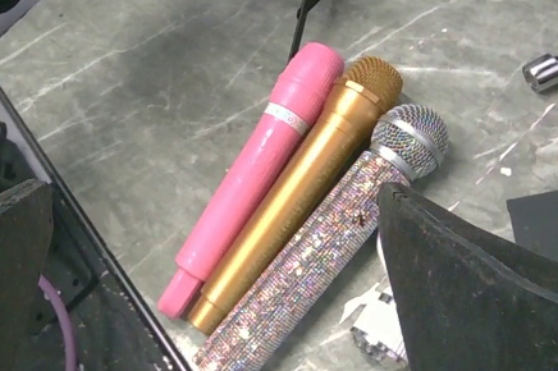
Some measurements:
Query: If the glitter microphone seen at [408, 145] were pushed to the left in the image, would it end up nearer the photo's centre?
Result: Yes.
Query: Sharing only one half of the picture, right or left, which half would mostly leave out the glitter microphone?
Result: Left.
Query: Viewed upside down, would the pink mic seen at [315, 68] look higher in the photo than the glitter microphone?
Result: No.
